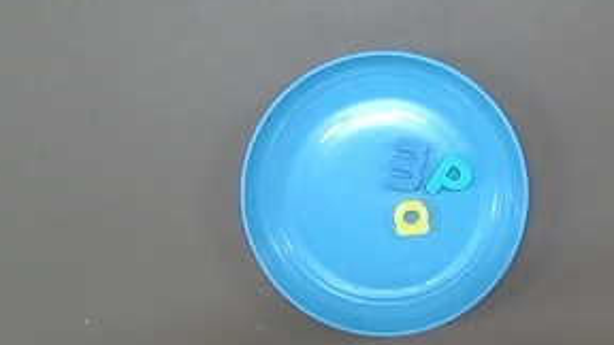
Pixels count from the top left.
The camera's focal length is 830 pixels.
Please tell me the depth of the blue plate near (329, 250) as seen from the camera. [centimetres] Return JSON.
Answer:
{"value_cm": 58.9}
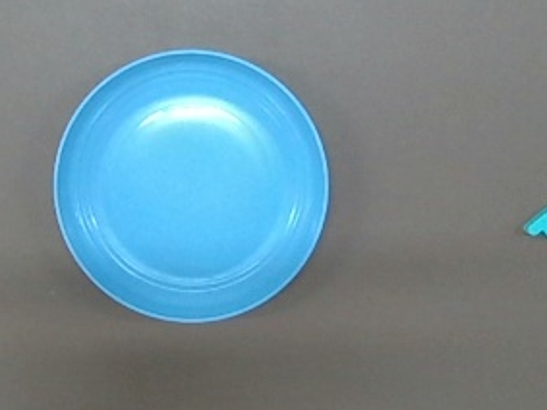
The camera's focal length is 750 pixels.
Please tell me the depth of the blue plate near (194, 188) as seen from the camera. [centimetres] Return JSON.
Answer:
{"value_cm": 55.7}
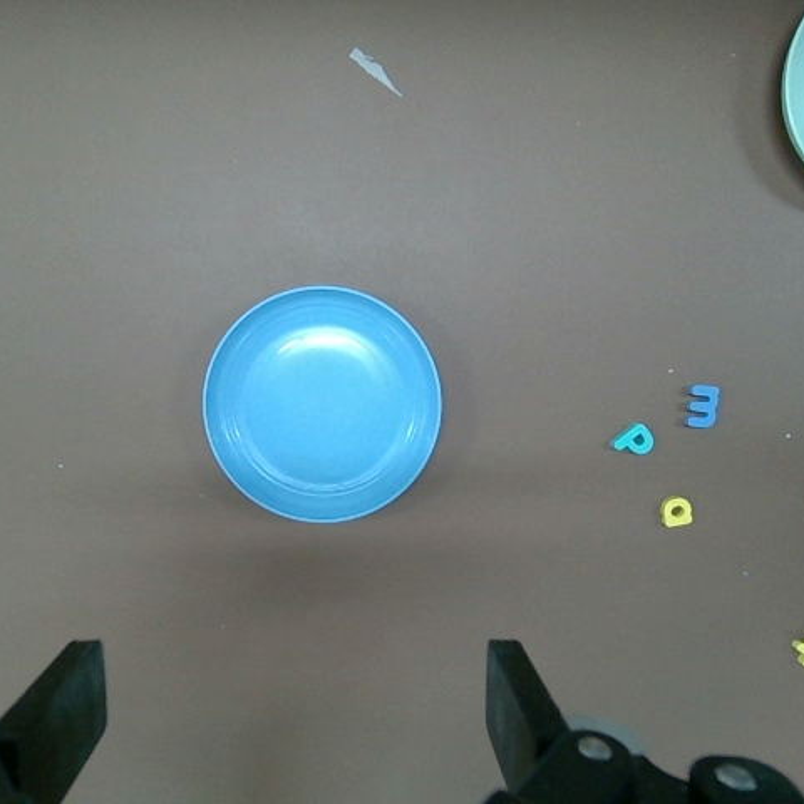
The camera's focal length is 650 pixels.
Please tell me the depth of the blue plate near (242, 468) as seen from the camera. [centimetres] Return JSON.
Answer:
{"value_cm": 55.2}
